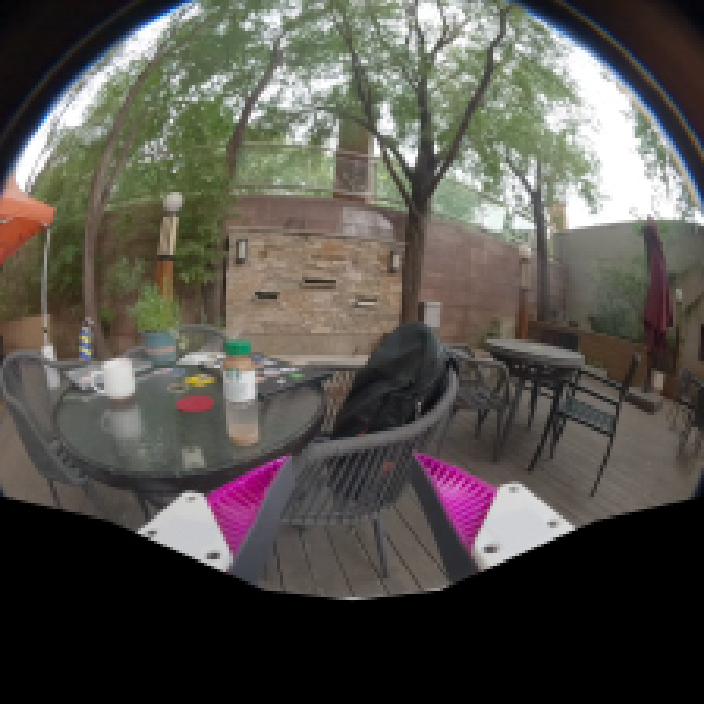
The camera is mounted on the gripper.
The estimated distance from the brick wall at column 315, row 278 to the point at column 284, row 319 is seventy centimetres.
The camera is separated from the brick wall at column 315, row 278 by three hundred sixty-five centimetres.
From the lens, the point at column 513, row 231 is about four hundred ninety-six centimetres away.
The photo places the chair at column 347, row 473 at a depth of fifty-four centimetres.
